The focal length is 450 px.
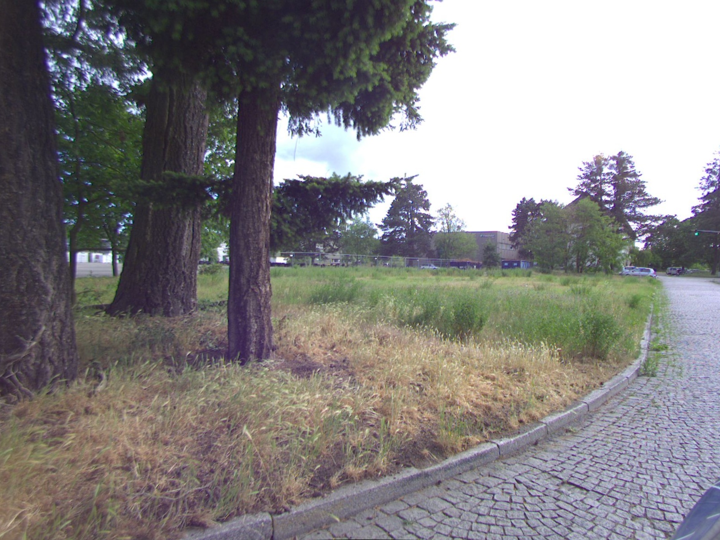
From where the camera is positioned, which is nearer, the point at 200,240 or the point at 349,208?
the point at 349,208

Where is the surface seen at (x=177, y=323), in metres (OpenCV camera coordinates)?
(-2.15, 0.60, 5.28)

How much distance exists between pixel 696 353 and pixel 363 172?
7.05 metres

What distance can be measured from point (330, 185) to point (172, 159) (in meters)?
2.68

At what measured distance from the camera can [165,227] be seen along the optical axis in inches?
253

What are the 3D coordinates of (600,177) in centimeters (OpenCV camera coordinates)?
(4014, -1485, 7385)

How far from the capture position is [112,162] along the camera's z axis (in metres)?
7.73

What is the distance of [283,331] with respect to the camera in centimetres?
594

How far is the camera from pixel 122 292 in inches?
248

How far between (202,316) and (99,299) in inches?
107

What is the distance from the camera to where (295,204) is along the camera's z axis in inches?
215

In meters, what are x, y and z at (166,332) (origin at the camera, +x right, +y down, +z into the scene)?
(-2.27, 0.71, 5.29)

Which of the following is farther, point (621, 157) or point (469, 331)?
point (621, 157)

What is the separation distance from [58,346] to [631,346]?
820 centimetres

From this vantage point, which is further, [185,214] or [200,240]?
[200,240]

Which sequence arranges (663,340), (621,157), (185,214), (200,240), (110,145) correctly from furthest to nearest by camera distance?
(621,157)
(663,340)
(110,145)
(200,240)
(185,214)

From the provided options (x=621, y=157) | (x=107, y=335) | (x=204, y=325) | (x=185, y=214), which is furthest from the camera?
(x=621, y=157)

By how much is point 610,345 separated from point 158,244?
7.08m

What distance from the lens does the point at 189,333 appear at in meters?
5.55

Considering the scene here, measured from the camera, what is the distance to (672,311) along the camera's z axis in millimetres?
15569

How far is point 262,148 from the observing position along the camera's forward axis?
15.0 feet

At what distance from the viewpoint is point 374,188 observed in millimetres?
5401

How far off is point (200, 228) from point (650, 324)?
11036 mm
